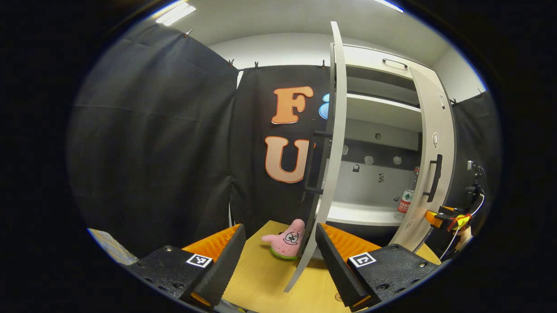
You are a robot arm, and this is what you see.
camera-to-pink star plush toy at pixel (287, 240) distance (centimetres): 48
distance the pink star plush toy at pixel (287, 240) to the surface at (253, 86) (centimetres): 115
the surface at (214, 79) camera distance (centimetres): 77
the surface at (370, 231) vs the surface at (275, 58) farther: surface at (275, 58)
the surface at (300, 96) camera range (centimetres): 88
